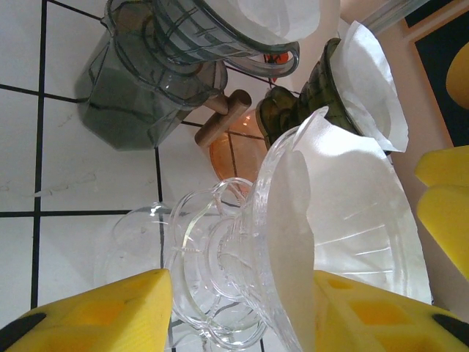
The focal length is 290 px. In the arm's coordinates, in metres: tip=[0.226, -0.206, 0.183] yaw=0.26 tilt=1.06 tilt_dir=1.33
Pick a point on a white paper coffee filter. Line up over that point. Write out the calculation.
White paper coffee filter: pixel (344, 213)
Going straight down, the gripper lands at: (237, 283)
Error right in the image ≈ 0.075 m
Error up in the image ≈ 0.038 m
Image right, in the arm's axes = (cos(yaw), sin(yaw)) = (cos(0.26), sin(0.26)) = (0.966, 0.257)
Image up, in the arm's axes = (-sin(yaw), cos(yaw)) = (-0.257, 0.966)
Move = error right * image right + error up * image up = 0.075 * (0.966, 0.257) + 0.038 * (-0.257, 0.966) = (0.063, 0.056) m
New position = tip + move = (0.226, -0.206) + (0.063, 0.056) = (0.289, -0.150) m
Length of the move = sqrt(0.063^2 + 0.056^2) = 0.084 m
Lined up before moving (within 0.02 m)? 0.084 >= 0.02, so no
